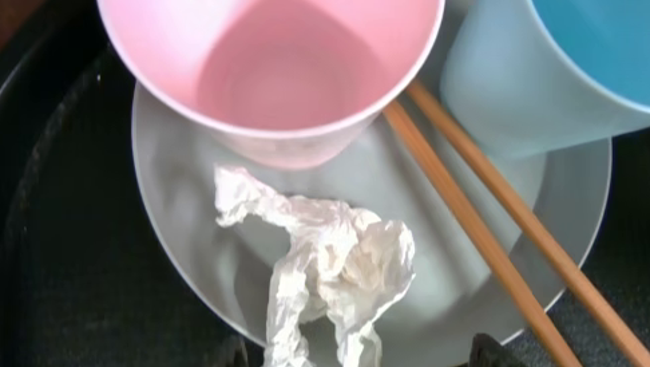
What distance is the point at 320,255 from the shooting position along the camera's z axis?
0.140 meters

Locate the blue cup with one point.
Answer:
[602,43]

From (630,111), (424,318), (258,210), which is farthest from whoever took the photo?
(424,318)

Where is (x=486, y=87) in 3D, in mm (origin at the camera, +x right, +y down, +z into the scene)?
(56, -33, 148)

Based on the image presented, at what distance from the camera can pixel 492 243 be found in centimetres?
16.1

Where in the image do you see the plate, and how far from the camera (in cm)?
(466, 314), 17.1 cm

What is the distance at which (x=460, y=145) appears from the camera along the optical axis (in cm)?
17.6

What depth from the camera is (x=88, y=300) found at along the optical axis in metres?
0.170

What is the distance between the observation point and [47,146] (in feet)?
0.588

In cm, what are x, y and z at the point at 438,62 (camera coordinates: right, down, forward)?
(5.1, -5.4, 19.4)

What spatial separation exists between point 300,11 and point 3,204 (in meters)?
0.134

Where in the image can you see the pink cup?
(268, 55)

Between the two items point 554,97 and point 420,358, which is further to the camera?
point 420,358

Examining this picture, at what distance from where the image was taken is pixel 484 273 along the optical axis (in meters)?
0.177

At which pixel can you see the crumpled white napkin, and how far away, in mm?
(328, 277), 141 mm

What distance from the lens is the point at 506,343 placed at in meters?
0.165

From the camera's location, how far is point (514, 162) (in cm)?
18.7

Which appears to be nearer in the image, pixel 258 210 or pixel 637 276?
pixel 258 210

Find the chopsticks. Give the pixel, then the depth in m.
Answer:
[475,225], 0.163 m

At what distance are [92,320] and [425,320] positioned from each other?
12.8cm

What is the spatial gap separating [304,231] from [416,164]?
0.069m

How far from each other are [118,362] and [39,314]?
0.034 meters
